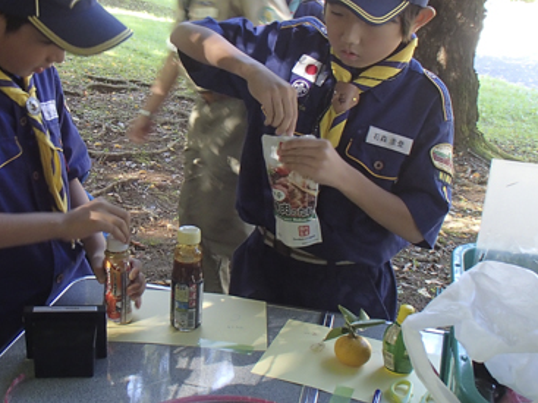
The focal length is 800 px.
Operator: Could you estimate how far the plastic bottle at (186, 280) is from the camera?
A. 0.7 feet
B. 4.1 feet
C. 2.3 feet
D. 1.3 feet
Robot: B. 4.1 feet
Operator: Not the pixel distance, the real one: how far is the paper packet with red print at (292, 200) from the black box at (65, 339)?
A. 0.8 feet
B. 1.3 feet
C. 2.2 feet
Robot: B. 1.3 feet
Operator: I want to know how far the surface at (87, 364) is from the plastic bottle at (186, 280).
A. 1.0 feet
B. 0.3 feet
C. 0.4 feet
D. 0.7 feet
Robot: D. 0.7 feet
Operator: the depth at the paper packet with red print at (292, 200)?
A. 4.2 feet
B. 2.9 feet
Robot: A. 4.2 feet
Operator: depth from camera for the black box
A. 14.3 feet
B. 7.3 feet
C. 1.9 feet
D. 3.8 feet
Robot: D. 3.8 feet
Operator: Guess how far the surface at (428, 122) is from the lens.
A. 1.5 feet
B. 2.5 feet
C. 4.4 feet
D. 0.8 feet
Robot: C. 4.4 feet
